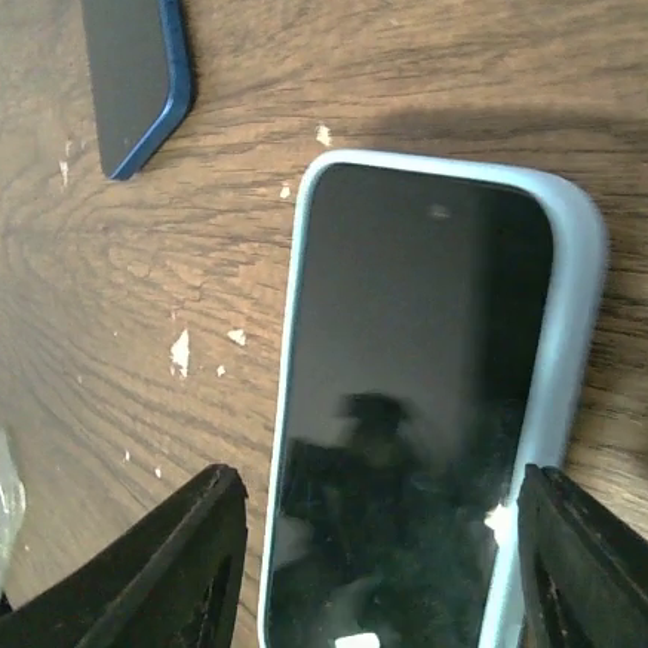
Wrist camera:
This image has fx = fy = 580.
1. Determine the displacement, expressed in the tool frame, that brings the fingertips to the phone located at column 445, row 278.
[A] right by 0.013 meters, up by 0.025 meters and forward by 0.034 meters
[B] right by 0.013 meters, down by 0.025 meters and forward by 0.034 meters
[A]
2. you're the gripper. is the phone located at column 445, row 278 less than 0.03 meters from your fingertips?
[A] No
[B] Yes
[A]
